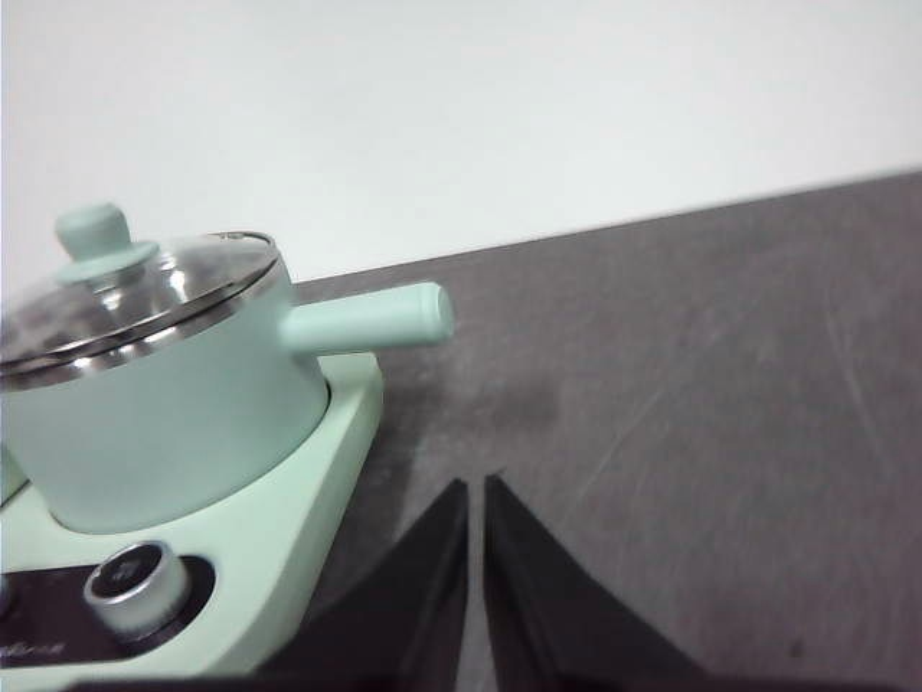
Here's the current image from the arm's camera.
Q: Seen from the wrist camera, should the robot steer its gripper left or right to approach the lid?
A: Left
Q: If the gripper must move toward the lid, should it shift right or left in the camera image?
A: Left
